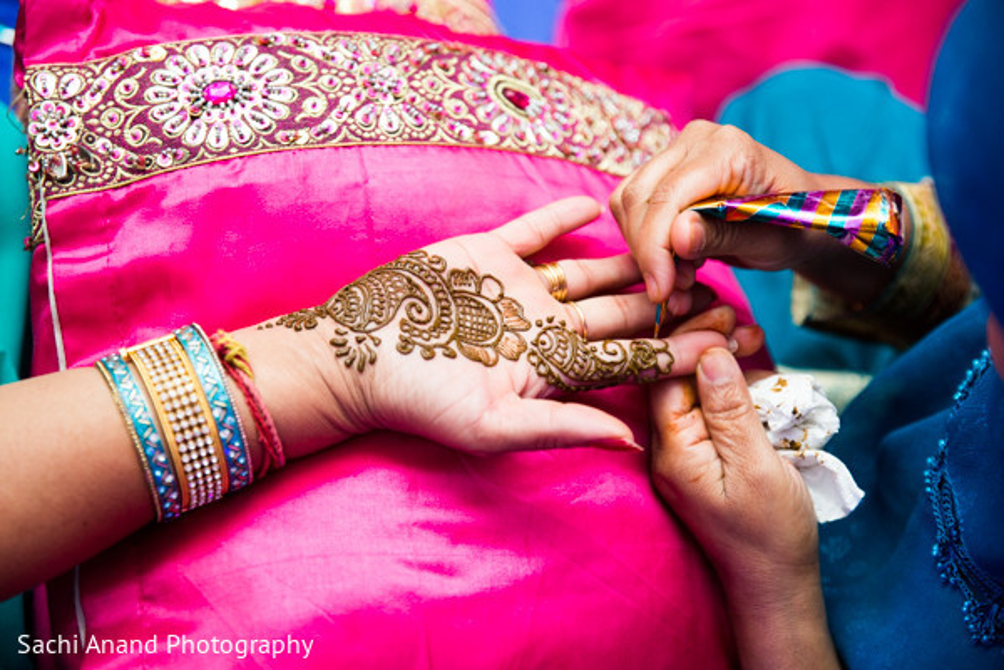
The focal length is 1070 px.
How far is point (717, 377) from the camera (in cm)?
43.1
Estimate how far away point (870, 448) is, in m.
0.517
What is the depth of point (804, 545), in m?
0.436
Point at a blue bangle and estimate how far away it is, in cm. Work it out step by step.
Pixel: (218, 404)
Edges: (191, 325), (246, 484)
Apparent size = sqrt((246 - 191)**2 + (484 - 325)**2) = 168 px
Physical size ~ 6.1 cm
Depth = focal length * physical size / apparent size = 1070 * 6.1 / 168 = 38.9 cm
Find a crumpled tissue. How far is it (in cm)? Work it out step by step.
Pixel: (807, 439)
Edges: (773, 376), (845, 515)
Apparent size = sqrt((845 - 773)**2 + (515 - 376)**2) = 157 px
Physical size ~ 6.5 cm
Depth = focal length * physical size / apparent size = 1070 * 6.5 / 157 = 44.3 cm
